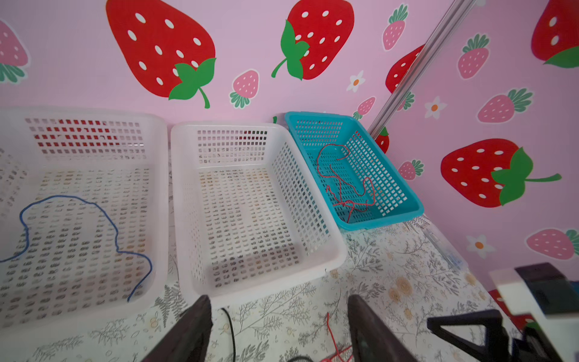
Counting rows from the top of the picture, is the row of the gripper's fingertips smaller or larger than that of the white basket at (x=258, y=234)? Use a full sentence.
The row number is larger for the gripper's fingertips.

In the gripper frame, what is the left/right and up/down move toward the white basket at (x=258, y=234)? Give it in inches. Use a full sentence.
To line the gripper up with the white basket at (x=258, y=234) in its own frame, it should move 1.8 in left and 7.3 in down.

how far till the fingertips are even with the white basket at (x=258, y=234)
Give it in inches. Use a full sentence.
Only counting the approach direction, the white basket at (x=258, y=234) is forward of the fingertip plane by 11.2 in.

